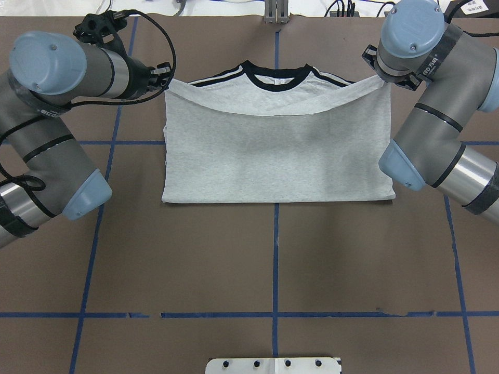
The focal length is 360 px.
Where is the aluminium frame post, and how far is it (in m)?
(276, 11), 0.989 m
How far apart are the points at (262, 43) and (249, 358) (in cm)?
79.5
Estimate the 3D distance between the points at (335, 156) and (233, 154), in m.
0.246
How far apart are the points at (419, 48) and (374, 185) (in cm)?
41.6
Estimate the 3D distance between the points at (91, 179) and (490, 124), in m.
0.911
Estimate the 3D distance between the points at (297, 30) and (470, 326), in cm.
85.5
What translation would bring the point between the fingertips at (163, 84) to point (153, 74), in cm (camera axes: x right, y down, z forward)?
1.8, 1.2, -11.4
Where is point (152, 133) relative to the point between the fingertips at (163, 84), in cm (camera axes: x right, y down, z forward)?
-7.2, 8.4, 12.7
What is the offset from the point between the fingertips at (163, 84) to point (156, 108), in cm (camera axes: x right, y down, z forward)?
-7.3, 1.7, 15.9
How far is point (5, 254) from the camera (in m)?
0.792
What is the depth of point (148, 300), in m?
0.765
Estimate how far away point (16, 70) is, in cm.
45.3
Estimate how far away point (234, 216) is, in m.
0.831
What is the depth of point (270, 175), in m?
0.861
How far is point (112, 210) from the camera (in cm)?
82.9
